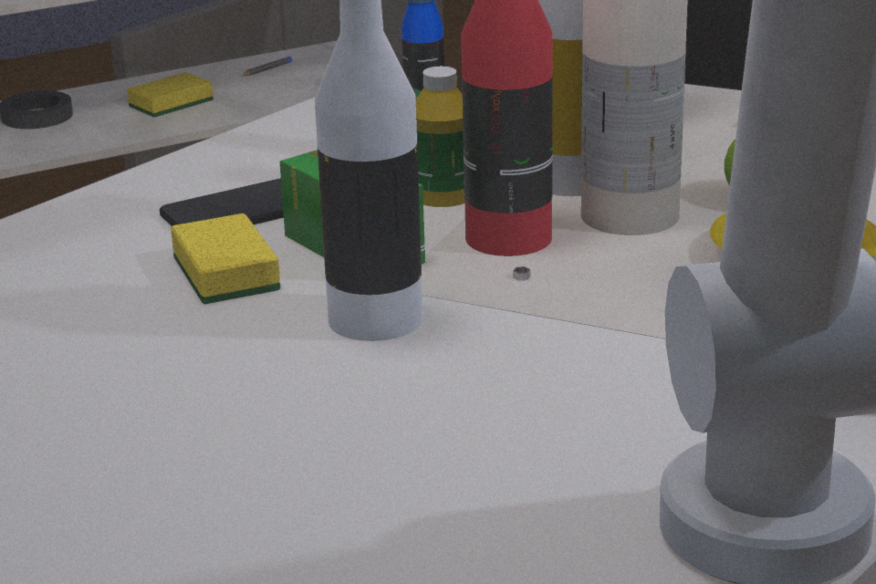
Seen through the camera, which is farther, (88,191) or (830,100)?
(88,191)

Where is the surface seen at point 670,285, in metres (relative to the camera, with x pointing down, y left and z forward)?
(-0.004, -0.142, 1.044)

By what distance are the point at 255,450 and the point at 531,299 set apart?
11.92 inches

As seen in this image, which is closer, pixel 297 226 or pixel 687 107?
pixel 297 226

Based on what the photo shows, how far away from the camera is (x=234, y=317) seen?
137.7 centimetres

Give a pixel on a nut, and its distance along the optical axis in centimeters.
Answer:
[521,273], 141.9 centimeters

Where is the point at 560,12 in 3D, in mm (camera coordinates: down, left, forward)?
(-246, -108, 1507)

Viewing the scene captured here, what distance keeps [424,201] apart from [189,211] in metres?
0.21

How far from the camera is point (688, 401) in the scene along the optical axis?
1.03m

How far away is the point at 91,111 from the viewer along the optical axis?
270.7cm

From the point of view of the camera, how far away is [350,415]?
4.034ft

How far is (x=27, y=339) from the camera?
1.35 m

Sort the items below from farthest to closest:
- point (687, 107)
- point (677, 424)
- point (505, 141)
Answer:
point (687, 107) → point (505, 141) → point (677, 424)

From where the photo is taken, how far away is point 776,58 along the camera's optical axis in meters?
0.88

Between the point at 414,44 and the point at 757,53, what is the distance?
2.927 feet

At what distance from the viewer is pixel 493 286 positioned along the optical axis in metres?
1.41

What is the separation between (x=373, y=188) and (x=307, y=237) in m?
0.22

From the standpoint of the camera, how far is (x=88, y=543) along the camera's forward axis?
1.09m
